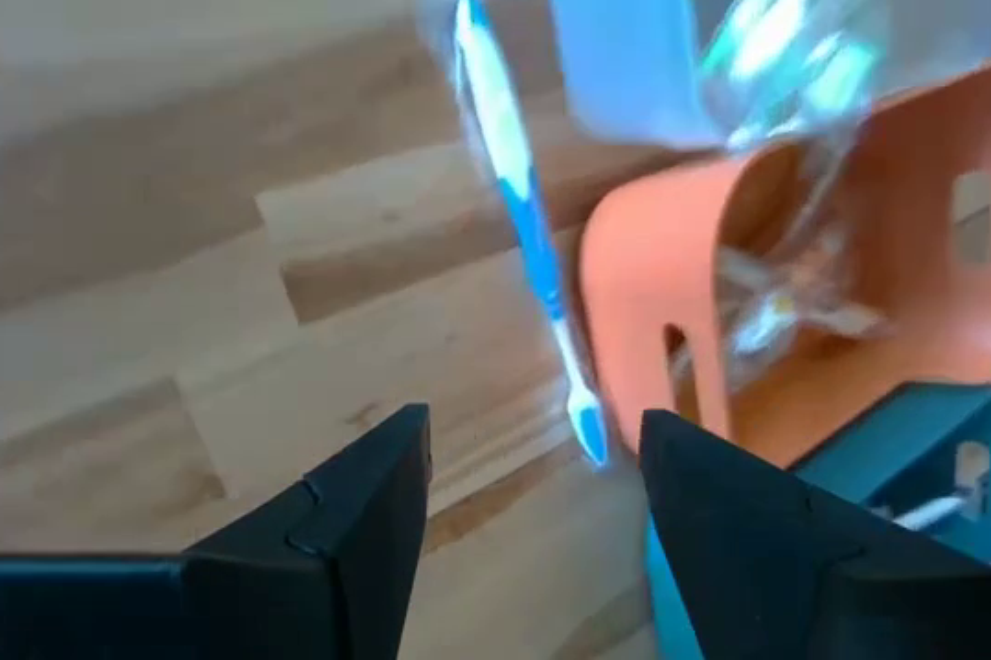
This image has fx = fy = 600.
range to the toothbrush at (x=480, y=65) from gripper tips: 14.8 cm
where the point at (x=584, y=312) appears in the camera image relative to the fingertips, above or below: above
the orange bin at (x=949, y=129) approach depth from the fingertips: 18.5 cm
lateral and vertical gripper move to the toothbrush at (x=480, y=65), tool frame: left 1.0 cm and up 7.3 cm
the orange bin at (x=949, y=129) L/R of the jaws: right
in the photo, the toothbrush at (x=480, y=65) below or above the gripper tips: above
